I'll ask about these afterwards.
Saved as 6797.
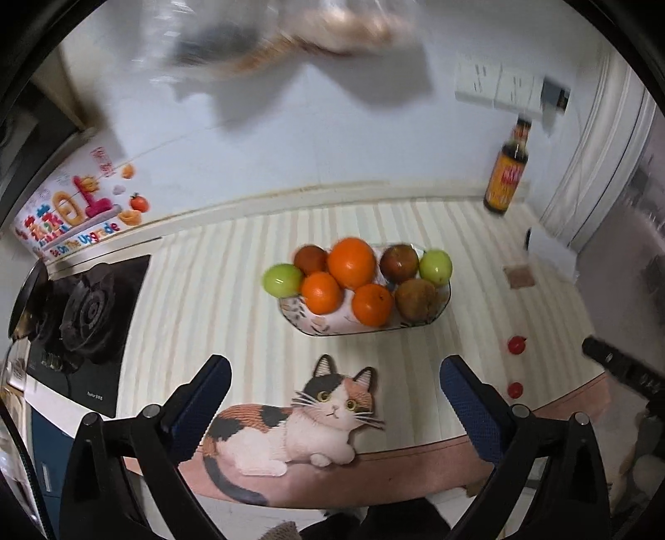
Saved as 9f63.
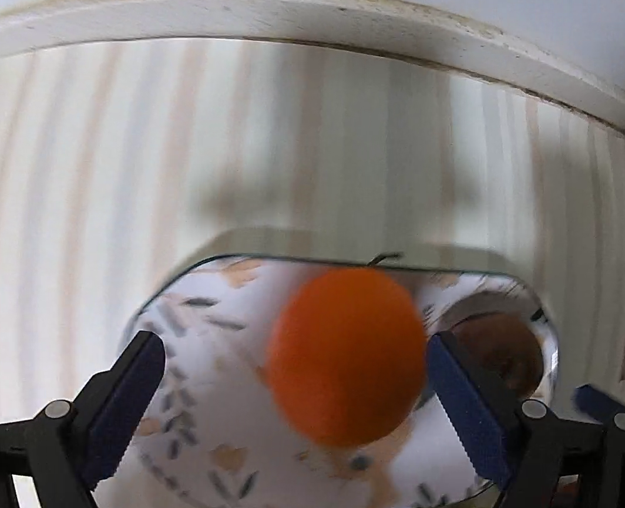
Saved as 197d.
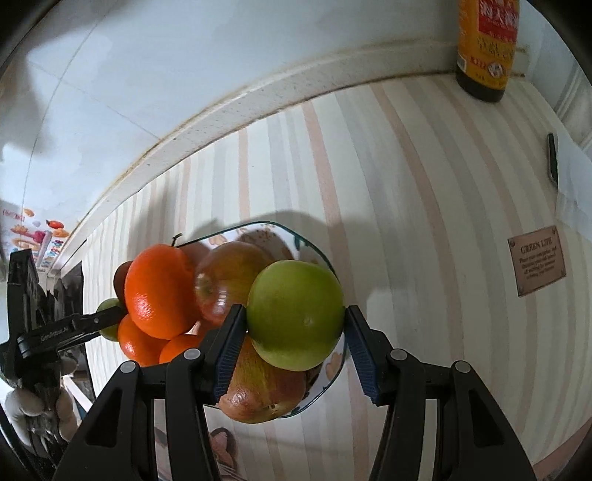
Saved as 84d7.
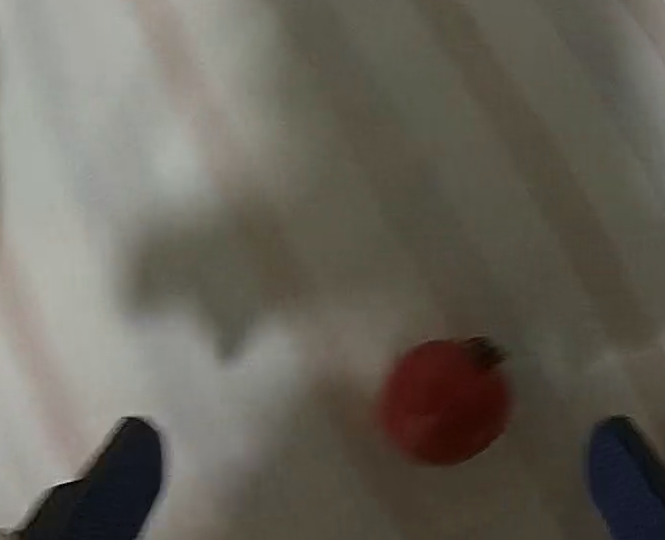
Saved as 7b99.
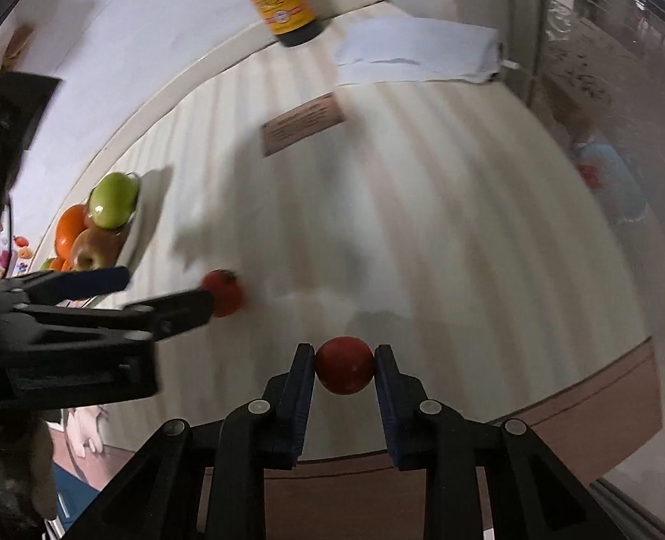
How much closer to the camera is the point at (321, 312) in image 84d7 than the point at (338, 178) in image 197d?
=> 0.030 meters
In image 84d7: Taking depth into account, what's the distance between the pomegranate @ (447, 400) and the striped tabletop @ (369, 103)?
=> 0.086 meters
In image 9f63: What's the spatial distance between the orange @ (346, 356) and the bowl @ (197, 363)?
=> 0.100 meters
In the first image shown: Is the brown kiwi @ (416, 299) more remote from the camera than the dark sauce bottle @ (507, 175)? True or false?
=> False
